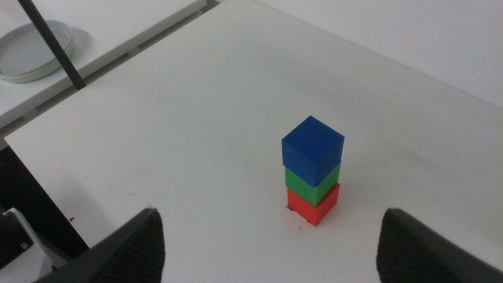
tcp to the blue cube at (313,142) along the approach axis, how far
In cm, please.
=> 26.6 cm
How far left or right of the fingertips is the blue cube at (313,142)? In cm, please.
=> Right: 6.0 cm
